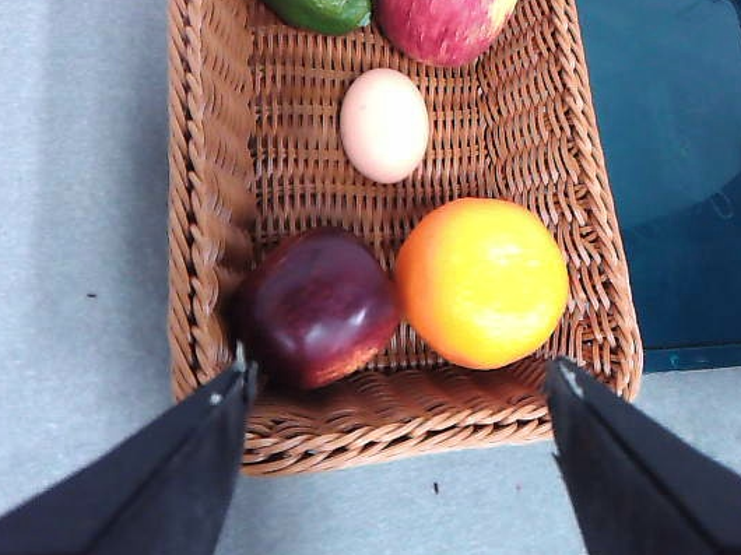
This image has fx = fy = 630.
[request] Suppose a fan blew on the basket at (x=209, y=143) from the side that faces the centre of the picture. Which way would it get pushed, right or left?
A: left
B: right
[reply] A
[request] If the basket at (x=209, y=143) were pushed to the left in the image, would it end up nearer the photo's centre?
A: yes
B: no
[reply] B
